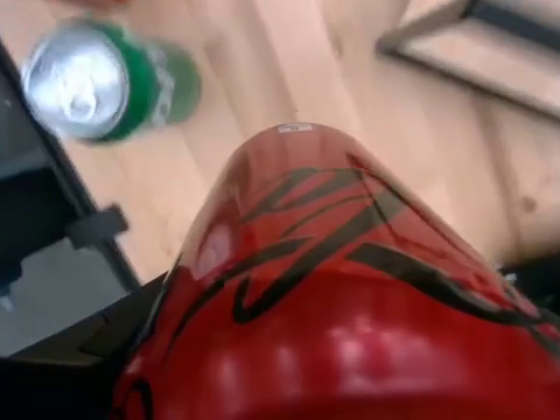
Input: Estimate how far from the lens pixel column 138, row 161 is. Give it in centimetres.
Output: 32.1 centimeters
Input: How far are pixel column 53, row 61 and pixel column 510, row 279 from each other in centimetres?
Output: 34.5 centimeters
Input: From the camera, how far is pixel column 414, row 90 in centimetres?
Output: 28.3 centimeters
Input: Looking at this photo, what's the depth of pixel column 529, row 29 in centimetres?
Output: 22.6 centimeters
